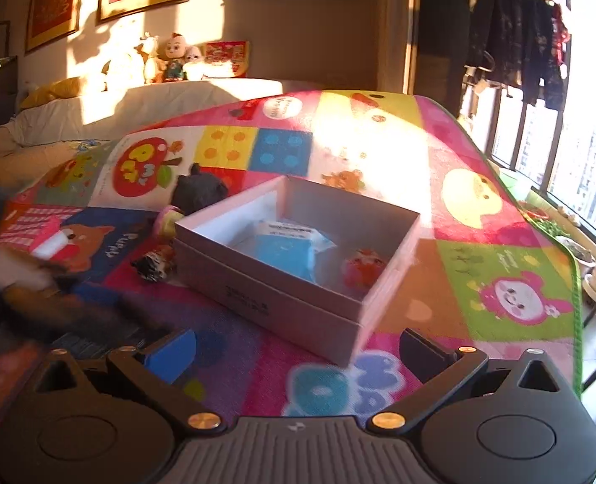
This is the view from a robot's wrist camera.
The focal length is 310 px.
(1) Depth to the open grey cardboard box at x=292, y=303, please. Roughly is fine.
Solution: 24 centimetres.
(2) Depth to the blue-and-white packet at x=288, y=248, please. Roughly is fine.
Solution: 31 centimetres.
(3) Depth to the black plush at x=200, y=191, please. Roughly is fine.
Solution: 40 centimetres.
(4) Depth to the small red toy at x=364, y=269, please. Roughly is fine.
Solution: 31 centimetres.
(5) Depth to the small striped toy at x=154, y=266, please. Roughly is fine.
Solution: 31 centimetres.
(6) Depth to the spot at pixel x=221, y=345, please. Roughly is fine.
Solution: 25 centimetres.
